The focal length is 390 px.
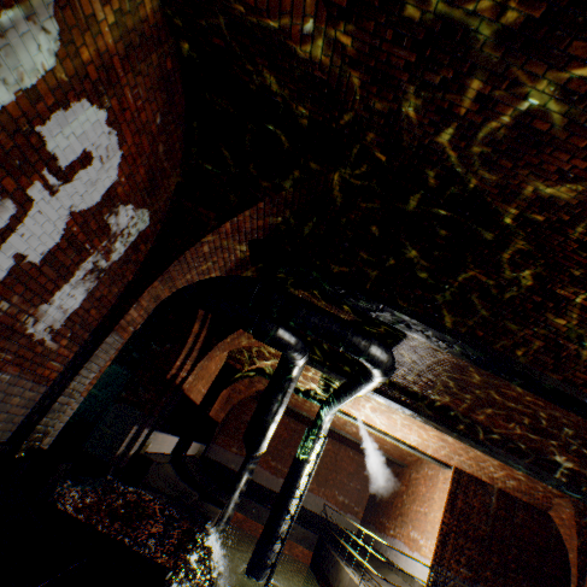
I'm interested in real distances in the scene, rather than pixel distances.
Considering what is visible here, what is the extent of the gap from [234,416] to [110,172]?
2176 centimetres

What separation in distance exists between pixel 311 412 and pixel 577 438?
1282 cm

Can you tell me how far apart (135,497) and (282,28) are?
9064 millimetres

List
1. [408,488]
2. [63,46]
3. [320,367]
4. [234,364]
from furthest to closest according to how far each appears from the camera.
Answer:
[408,488]
[234,364]
[320,367]
[63,46]

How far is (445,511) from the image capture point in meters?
13.8

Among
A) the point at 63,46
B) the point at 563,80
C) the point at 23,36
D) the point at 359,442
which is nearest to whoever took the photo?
the point at 563,80

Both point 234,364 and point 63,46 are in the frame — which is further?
point 234,364

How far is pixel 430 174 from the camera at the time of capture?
12.6 ft

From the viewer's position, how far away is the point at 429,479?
52.4 feet

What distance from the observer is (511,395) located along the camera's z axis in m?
7.60

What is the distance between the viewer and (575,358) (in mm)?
5099

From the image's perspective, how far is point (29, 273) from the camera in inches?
152

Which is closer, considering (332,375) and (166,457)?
(332,375)

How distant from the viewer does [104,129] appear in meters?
3.73

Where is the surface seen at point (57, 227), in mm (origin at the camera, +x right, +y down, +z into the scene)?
(-2227, -653, 3865)

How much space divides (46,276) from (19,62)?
2043 millimetres

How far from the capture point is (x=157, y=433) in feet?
35.7

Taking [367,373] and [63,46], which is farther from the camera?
[367,373]

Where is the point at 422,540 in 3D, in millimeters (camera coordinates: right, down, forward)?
(4742, 8842, 14462)

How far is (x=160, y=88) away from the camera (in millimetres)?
4133

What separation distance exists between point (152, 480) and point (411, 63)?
1063 cm

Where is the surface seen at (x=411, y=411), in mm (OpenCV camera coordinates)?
(3141, 3054, 10188)

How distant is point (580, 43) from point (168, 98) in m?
3.94
